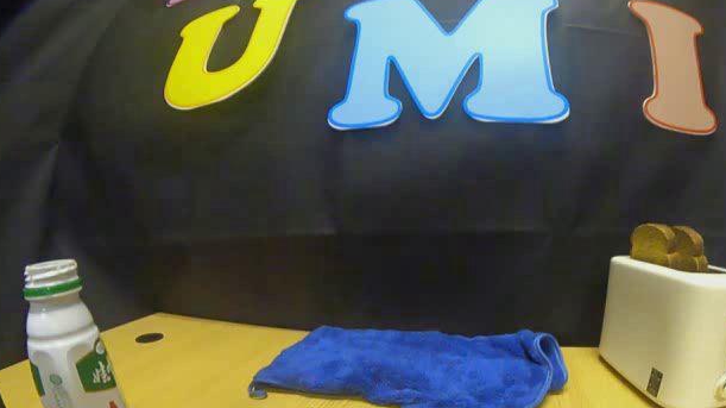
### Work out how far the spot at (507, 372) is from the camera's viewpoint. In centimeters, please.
34.6

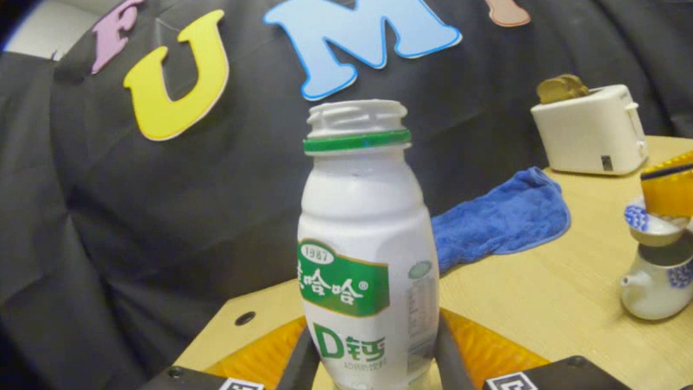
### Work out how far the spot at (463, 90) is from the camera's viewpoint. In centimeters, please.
49.4

